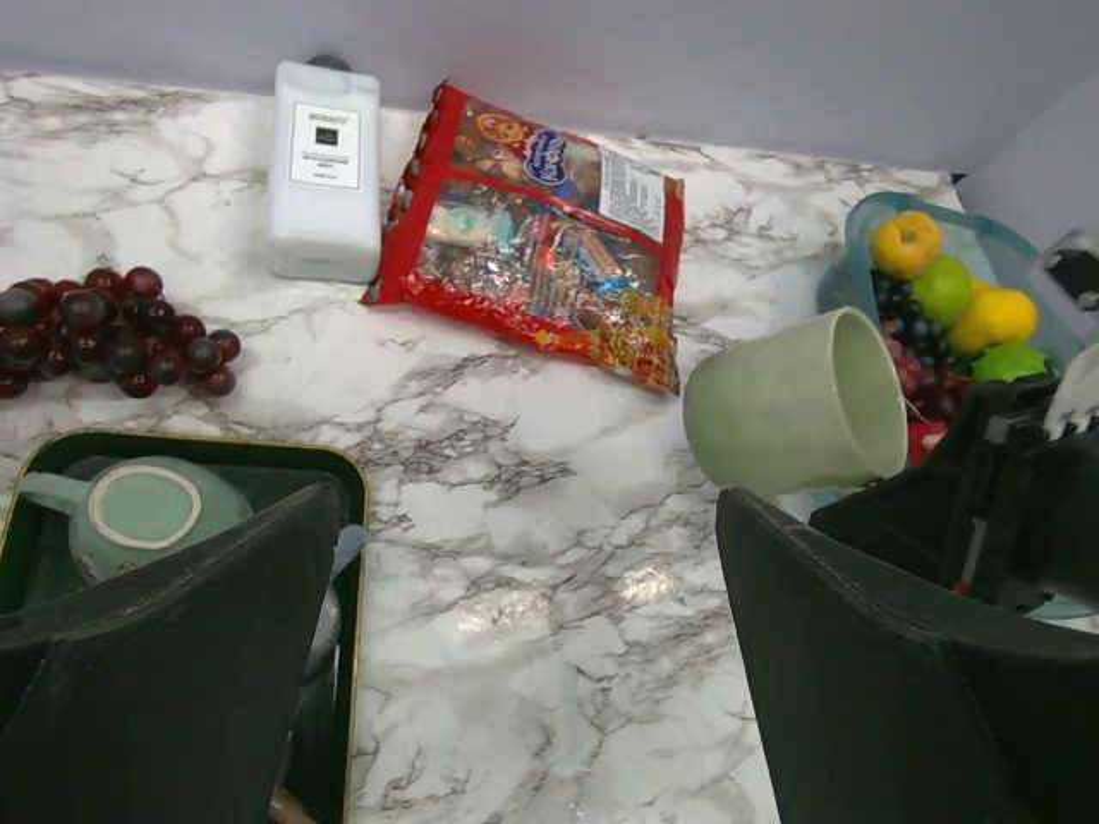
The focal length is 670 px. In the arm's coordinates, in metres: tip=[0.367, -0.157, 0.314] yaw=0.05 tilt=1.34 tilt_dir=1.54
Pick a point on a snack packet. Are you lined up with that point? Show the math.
Snack packet: at (528, 232)
Where the gripper would land if lowered straight down: (385, 656)
Error right in the picture ≈ 0.067 m
Error up in the picture ≈ 0.299 m
Picture right, in the arm's axes = (cos(yaw), sin(yaw)) = (cos(0.05), sin(0.05)) = (0.999, 0.050)
Picture up, in the arm's axes = (-sin(yaw), cos(yaw)) = (-0.050, 0.999)
Move = error right × picture right + error up × picture up = 0.067 × (0.999, 0.050) + 0.299 × (-0.050, 0.999) = (0.052, 0.302) m
New position = tip + move = (0.367, -0.157) + (0.052, 0.302) = (0.419, 0.145) m
Length of the move = √(0.052² + 0.302²) = 0.306 m
Lined up (within 0.02 m)? 0.306 ≥ 0.02, so no
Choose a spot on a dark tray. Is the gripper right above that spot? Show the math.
Dark tray: at (268, 472)
Where the gripper would land if lowered straight down: (385, 656)
Error right in the picture ≈ -0.084 m
Error up in the picture ≈ 0.104 m
Picture right, in the arm's axes = (cos(yaw), sin(yaw)) = (cos(0.05), sin(0.05)) = (0.999, 0.050)
Picture up, in the arm's axes = (-sin(yaw), cos(yaw)) = (-0.050, 0.999)
Move = error right × picture right + error up × picture up = -0.084 × (0.999, 0.050) + 0.104 × (-0.050, 0.999) = (-0.089, 0.100) m
New position = tip + move = (0.367, -0.157) + (-0.089, 0.100) = (0.278, -0.057) m
Length of the move = √((-0.089)² + 0.100²) = 0.134 m
Lined up (within 0.02 m)? 0.134 ≥ 0.02, so no
